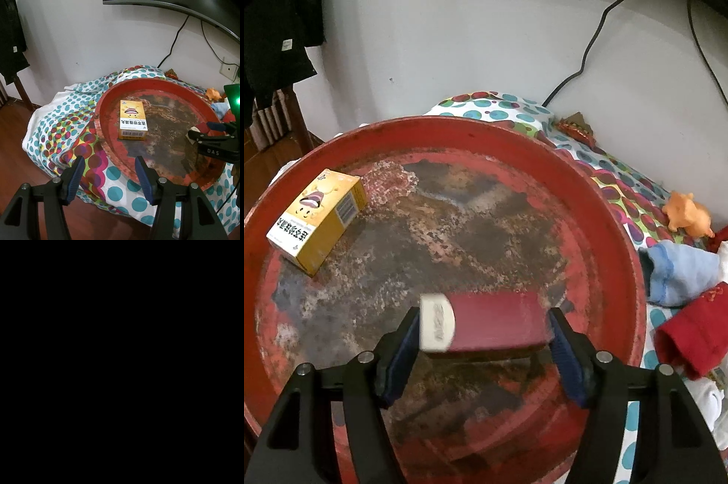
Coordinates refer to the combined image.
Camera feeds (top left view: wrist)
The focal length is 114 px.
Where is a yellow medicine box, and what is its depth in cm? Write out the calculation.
Position in the image: (133, 120)
Edges: (119, 119), (146, 120)
Apparent size = √((146 - 119)² + (120 - 119)²) = 27 px
True size ≈ 5.1 cm
Depth = focal length · true size / apparent size = 114 · 5.1 / 27 = 21.5 cm
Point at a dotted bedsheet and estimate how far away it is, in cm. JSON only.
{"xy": [52, 129], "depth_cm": 37.3}
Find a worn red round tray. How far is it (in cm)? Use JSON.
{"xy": [109, 118], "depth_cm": 25.5}
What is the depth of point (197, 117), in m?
0.253
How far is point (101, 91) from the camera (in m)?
0.498
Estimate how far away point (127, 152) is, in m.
0.200
